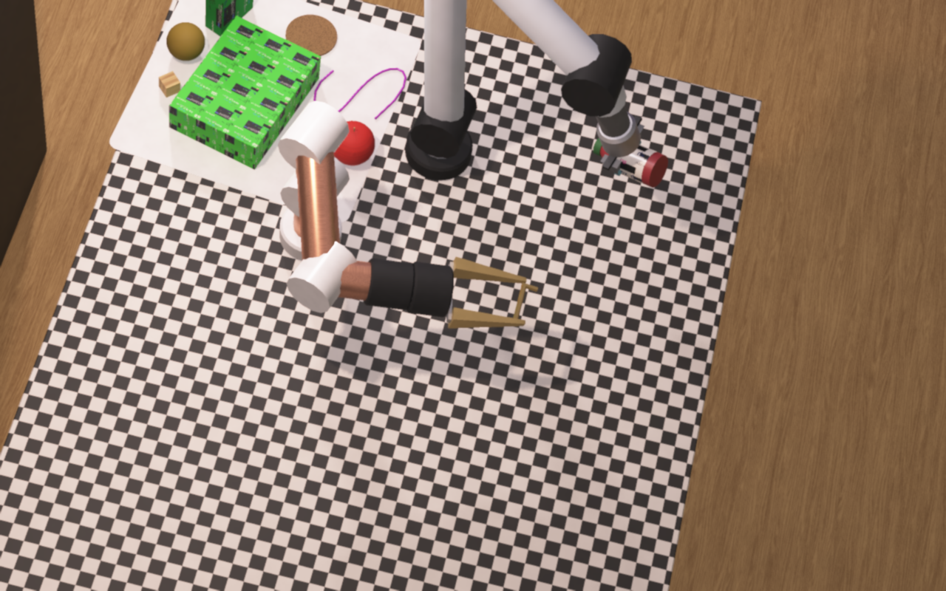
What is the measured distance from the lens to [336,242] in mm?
3421

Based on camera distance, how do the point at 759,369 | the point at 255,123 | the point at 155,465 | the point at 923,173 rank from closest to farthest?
the point at 155,465 → the point at 255,123 → the point at 759,369 → the point at 923,173

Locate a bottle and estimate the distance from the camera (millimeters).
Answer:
[640,164], 3604 millimeters

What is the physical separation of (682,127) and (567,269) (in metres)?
0.372

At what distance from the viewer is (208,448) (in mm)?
3479

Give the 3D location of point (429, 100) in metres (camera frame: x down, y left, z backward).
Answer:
(-0.319, 0.071, -3.647)

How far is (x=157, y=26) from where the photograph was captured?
481.9 centimetres

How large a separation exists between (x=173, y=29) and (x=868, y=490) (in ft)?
5.481

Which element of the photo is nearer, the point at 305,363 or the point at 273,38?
the point at 305,363

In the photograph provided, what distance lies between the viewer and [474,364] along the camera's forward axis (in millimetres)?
3611

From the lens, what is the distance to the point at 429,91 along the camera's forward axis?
3628 millimetres

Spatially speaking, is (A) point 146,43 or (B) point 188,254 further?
(A) point 146,43

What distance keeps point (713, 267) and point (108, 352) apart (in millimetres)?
1019

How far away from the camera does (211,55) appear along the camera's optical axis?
378.6 centimetres

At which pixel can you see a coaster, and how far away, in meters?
[312, 33], 3.910 meters

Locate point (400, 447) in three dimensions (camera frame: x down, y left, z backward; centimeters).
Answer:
(24.0, 11.5, -351.8)

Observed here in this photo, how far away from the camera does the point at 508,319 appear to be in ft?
11.389

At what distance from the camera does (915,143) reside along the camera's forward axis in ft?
16.047

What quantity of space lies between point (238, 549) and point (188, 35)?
934 mm
